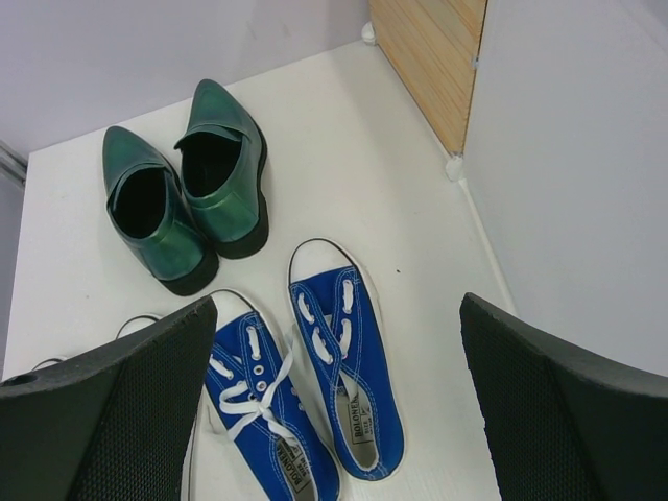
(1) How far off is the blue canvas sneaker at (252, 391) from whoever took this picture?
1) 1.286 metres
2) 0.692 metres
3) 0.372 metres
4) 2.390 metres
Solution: 3
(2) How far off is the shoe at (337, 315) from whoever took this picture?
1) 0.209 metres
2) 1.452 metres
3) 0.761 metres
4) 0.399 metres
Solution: 4
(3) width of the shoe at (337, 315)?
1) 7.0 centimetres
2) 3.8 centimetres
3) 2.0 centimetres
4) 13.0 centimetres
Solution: 1
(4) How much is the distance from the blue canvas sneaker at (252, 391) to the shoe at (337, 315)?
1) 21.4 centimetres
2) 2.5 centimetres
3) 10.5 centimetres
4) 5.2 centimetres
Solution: 3
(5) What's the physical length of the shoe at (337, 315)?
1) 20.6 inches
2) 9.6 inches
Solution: 2
